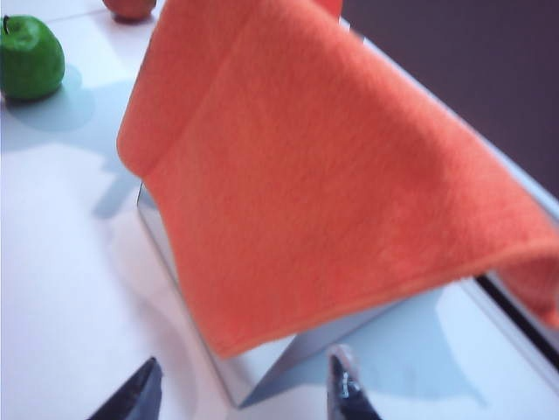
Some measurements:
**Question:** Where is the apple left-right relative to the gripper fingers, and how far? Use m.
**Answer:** Left: 0.245 m.

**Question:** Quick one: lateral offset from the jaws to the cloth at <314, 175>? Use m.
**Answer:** Right: 0.021 m.

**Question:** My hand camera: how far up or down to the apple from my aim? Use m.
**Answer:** Up: 0.005 m.

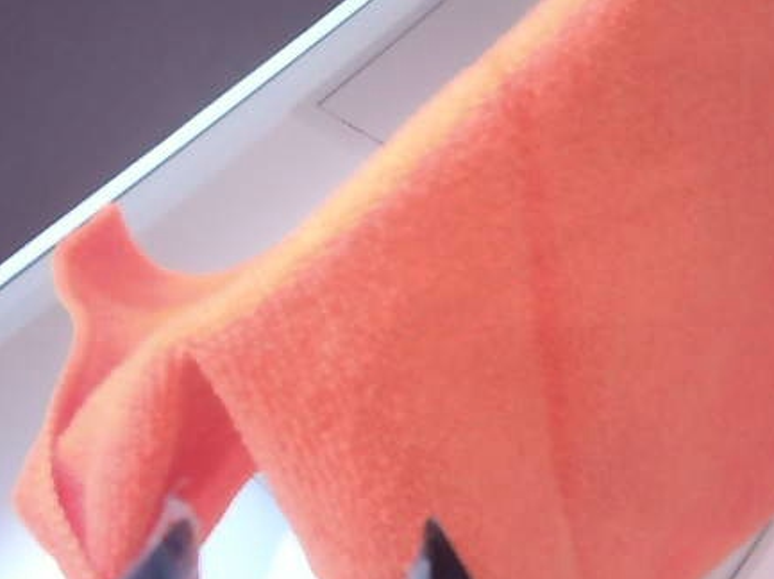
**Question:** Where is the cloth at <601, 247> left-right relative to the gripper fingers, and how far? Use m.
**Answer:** Right: 0.061 m.

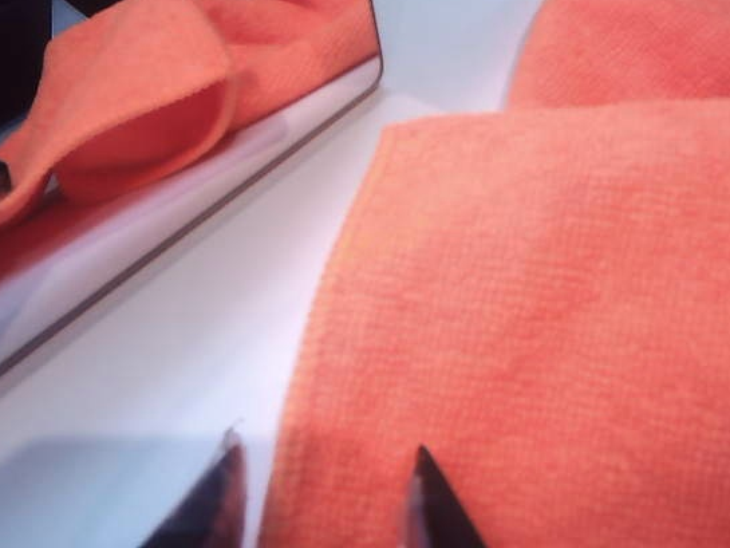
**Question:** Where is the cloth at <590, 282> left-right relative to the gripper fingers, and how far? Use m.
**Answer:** Right: 0.044 m.

